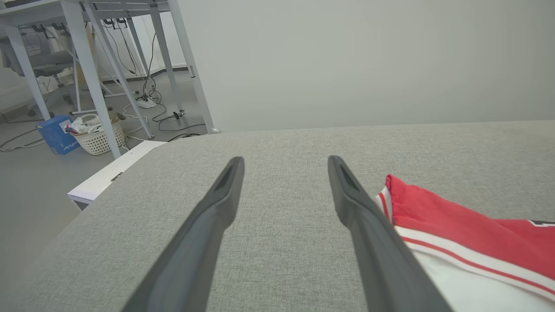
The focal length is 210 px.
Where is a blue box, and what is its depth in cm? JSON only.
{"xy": [57, 134], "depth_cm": 119.8}
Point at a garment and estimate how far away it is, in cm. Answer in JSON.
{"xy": [455, 225], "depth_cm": 19.8}
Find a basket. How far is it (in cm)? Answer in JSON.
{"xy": [97, 136], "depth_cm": 113.3}
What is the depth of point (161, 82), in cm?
245.4
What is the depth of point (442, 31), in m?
0.475
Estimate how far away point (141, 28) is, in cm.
235.9
